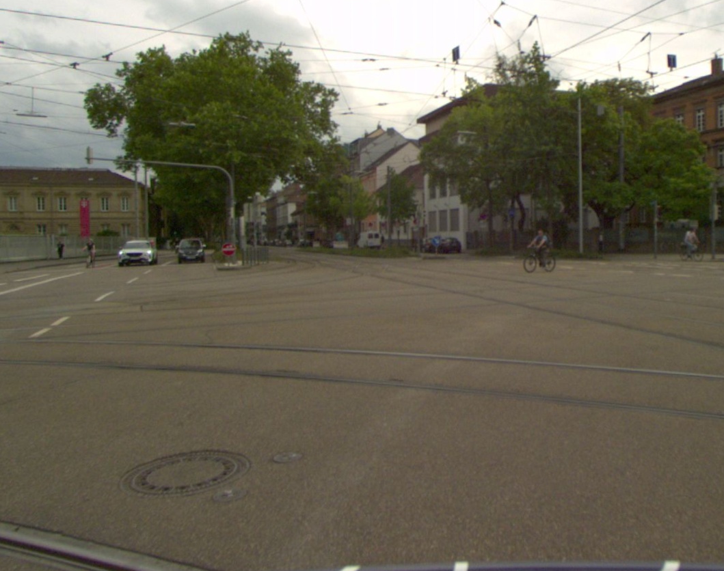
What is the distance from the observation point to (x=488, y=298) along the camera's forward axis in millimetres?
13728

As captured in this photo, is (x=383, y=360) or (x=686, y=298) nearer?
(x=383, y=360)

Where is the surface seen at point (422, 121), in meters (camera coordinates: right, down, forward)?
(7.66, -19.41, 72.16)

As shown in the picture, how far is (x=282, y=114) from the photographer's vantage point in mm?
45470

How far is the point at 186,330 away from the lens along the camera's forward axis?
464 inches

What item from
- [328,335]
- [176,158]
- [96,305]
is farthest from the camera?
[176,158]

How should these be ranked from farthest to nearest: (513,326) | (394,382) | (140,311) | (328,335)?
1. (140,311)
2. (328,335)
3. (513,326)
4. (394,382)

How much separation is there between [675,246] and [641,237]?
2.30 meters

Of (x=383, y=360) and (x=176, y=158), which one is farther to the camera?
(x=176, y=158)

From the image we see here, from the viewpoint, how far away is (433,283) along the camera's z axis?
20.4 m

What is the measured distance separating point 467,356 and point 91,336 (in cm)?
686

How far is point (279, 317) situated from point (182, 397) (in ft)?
20.0

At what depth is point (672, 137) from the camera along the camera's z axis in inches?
1498

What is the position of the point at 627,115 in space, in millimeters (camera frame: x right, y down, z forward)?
(18779, -11873, 40565)

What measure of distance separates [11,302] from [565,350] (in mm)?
15073

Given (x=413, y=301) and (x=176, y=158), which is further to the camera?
(x=176, y=158)

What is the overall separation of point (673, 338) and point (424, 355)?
11.7 ft

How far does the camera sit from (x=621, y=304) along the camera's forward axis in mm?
12008

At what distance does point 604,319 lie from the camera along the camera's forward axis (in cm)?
1030

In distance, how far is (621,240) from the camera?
4044 centimetres

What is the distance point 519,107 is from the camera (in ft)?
122

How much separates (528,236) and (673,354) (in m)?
45.2

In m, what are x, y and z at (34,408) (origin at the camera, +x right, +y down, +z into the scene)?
(-3.10, 1.18, 6.82)
